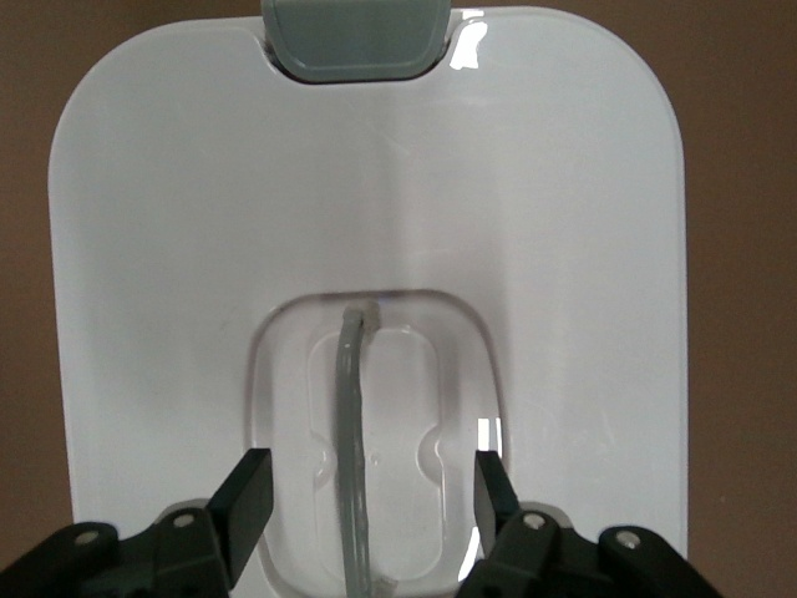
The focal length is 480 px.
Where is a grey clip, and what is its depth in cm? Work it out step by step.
Position in the image: (321, 40)
Edge pixels: (267, 41), (443, 41)
Size in the image = 443 − 267 = 176 px
True size ≈ 6.1 cm
Distance from the camera = focal length × true size ÷ size in the image = 480 × 6.1 ÷ 176 = 16.6 cm
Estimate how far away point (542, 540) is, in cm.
10.5
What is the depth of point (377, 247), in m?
0.174
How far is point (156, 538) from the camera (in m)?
0.106
